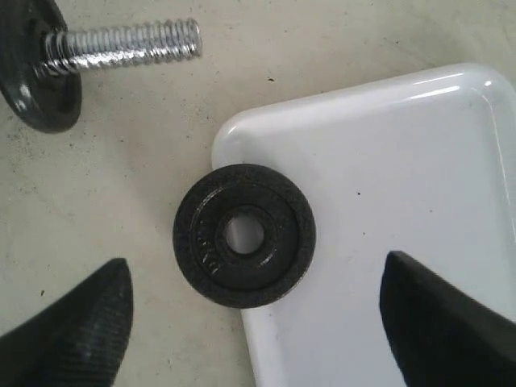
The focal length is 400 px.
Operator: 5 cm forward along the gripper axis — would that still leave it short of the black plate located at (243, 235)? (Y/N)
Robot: Y.
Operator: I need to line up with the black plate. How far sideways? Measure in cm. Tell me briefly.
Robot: 0.6 cm to the left, roughly.
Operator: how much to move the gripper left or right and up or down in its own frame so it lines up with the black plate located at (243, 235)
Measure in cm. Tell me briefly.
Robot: Move 0.6 cm to the left and 5.4 cm down.
